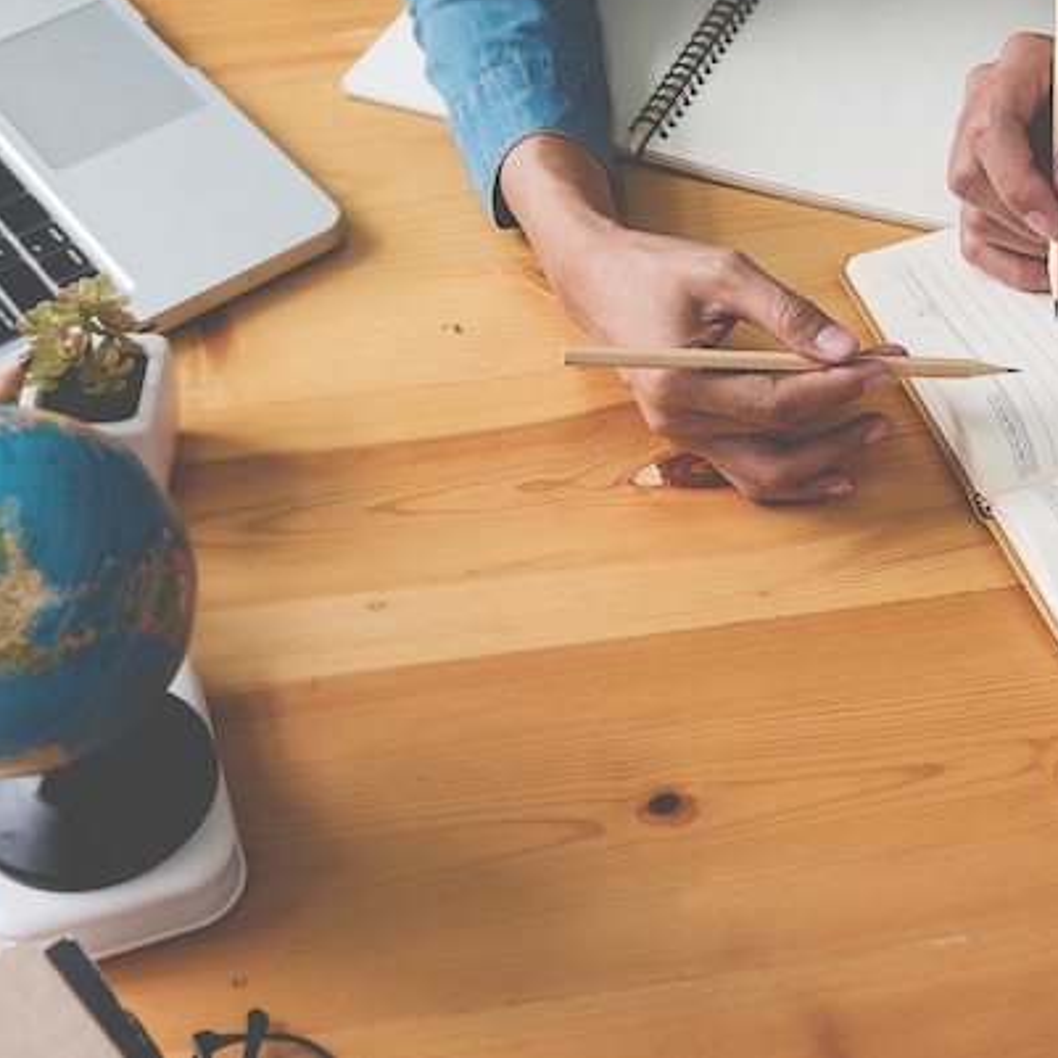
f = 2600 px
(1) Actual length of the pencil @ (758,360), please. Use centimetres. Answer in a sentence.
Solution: It's about 16.5 centimeters long.
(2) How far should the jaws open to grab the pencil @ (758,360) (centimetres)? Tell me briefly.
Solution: Around 0.6 centimeters across.
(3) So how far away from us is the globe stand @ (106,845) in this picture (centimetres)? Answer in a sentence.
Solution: That's 90.3 centimeters.
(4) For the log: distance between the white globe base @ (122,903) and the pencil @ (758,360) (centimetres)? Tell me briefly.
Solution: About 30.8 centimeters apart.
